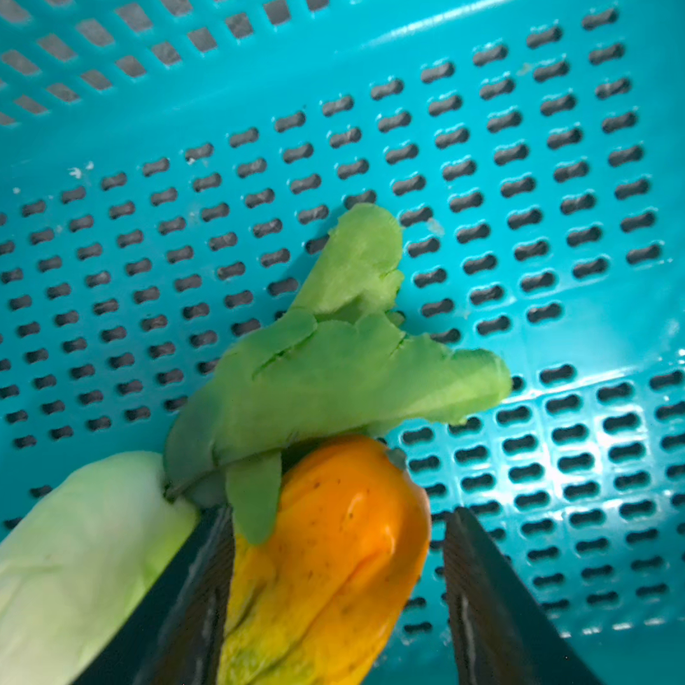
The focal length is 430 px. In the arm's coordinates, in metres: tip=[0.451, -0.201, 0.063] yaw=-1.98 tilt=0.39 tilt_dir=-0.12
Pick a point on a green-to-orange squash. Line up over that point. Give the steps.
Green-to-orange squash: at (321, 586)
Where the gripper would land: (334, 528)
Error right in the image ≈ -0.003 m
Error up in the image ≈ -0.011 m
Image right, in the arm's axes = (cos(yaw), sin(yaw)) = (cos(-1.98), sin(-1.98)) = (-0.398, -0.917)
Image up, in the arm's axes = (-sin(yaw), cos(yaw)) = (0.917, -0.398)
Move = error right × image right + error up × image up = -0.003 × (-0.398, -0.917) + (-0.011) × (0.917, -0.398) = (-0.009, 0.007) m
New position = tip + move = (0.451, -0.201) + (-0.009, 0.007) = (0.442, -0.194) m
Distance to move = √((-0.009)² + 0.007²) = 0.011 m
Already lined up (within 0.02 m)? 0.011 < 0.02, so yes
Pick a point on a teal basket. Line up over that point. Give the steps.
Teal basket: at (54, 133)
Where the gripper would land: (334, 528)
Error right in the image ≈ -0.096 m
Error up in the image ≈ 0.095 m
Image right, in the arm's axes = (cos(yaw), sin(yaw)) = (cos(-1.98), sin(-1.98)) = (-0.398, -0.917)
Image up, in the arm's axes = (-sin(yaw), cos(yaw)) = (0.917, -0.398)
Move = error right × image right + error up × image up = -0.096 × (-0.398, -0.917) + 0.095 × (0.917, -0.398) = (0.125, 0.050) m
New position = tip + move = (0.451, -0.201) + (0.125, 0.050) = (0.576, -0.151) m
Distance to move = √(0.125² + 0.050²) = 0.135 m
Already lined up (within 0.02 m)? 0.135 ≥ 0.02, so no
